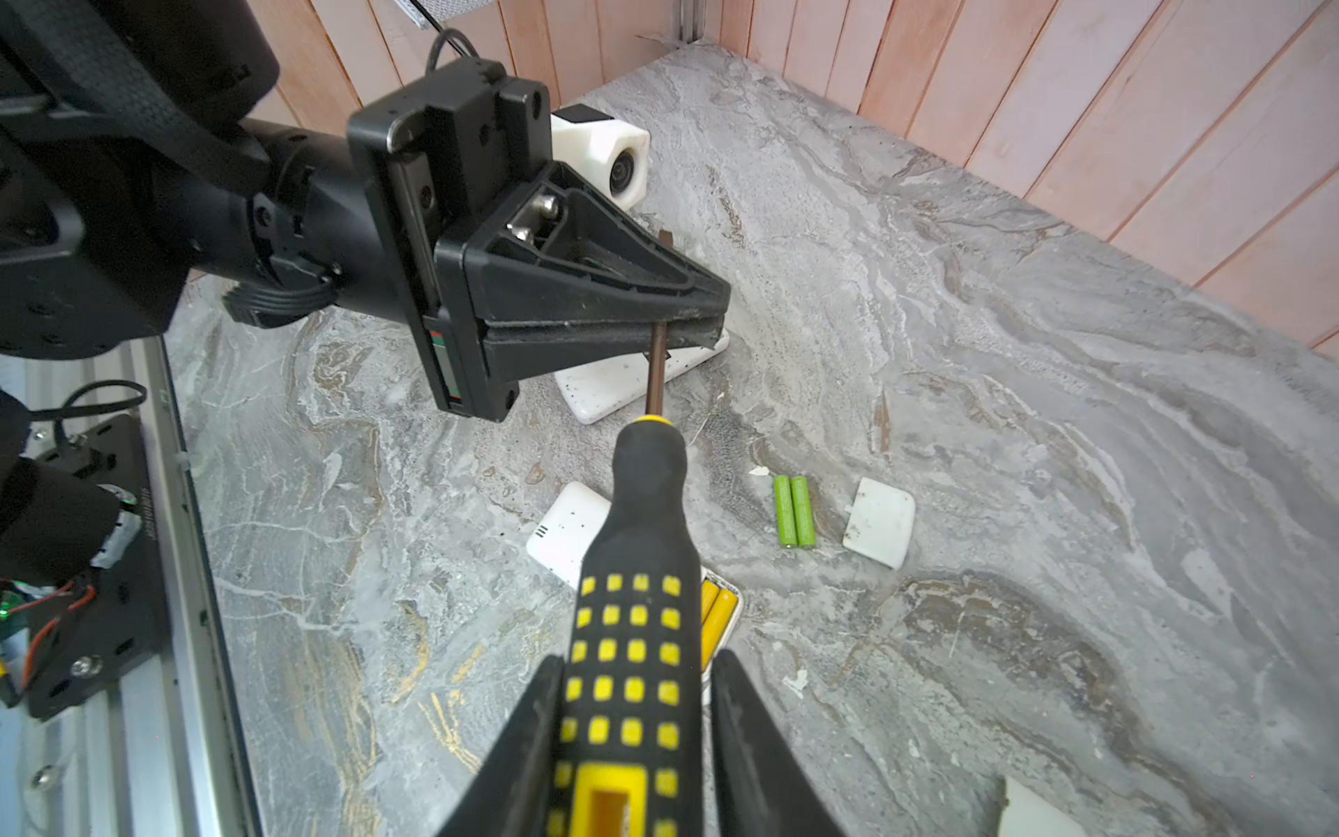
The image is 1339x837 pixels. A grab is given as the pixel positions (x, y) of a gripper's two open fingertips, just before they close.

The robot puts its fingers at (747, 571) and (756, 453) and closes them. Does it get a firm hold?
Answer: No

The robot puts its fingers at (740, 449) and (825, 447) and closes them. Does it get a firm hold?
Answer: No

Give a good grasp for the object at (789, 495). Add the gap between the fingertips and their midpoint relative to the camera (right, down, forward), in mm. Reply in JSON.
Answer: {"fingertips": [[759, 513], [825, 513]], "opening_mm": 42, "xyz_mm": [100, 63, 302]}

